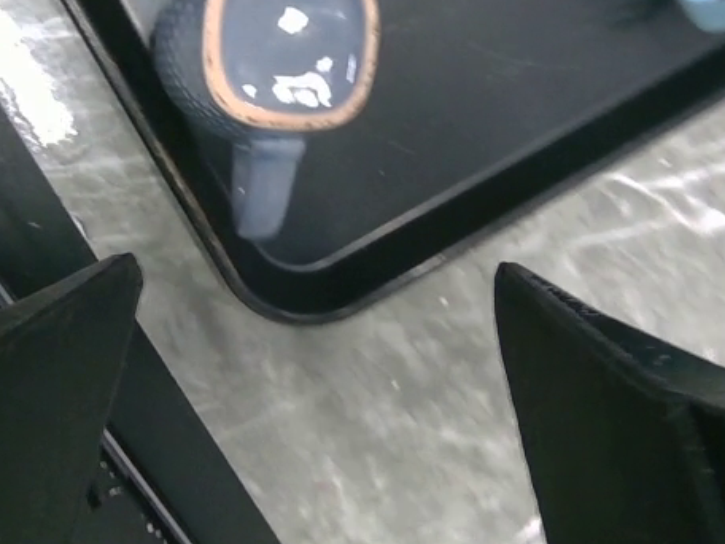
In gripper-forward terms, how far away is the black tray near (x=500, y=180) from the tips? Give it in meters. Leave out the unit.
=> 0.095
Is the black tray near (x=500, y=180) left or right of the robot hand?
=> right
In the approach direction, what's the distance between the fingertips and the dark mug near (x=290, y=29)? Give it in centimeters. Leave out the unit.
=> 4.4
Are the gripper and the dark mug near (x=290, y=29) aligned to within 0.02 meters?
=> Nope
